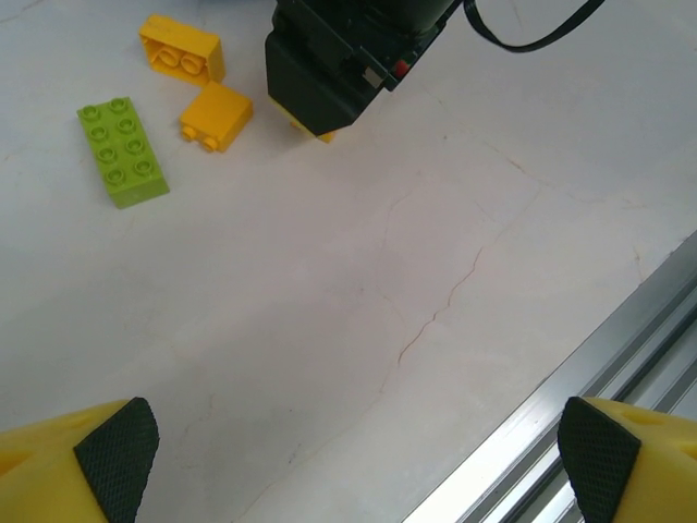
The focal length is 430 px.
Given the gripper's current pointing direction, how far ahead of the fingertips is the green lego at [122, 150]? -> 18.5 centimeters
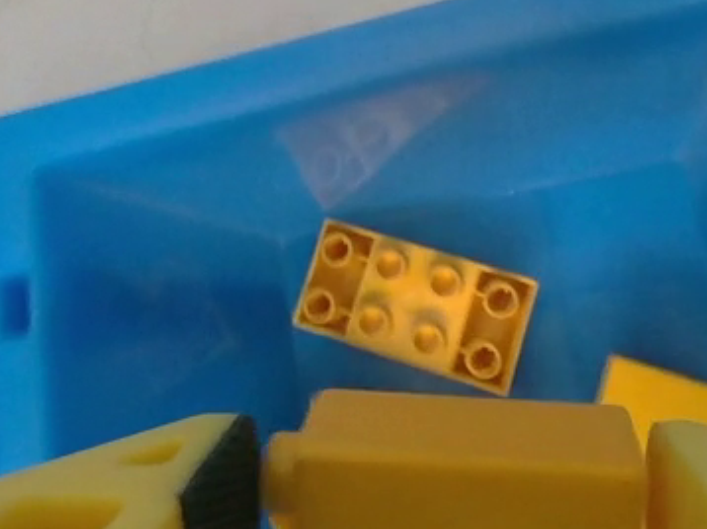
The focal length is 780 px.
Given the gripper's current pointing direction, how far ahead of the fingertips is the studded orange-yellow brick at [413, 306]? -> 10.4 centimeters
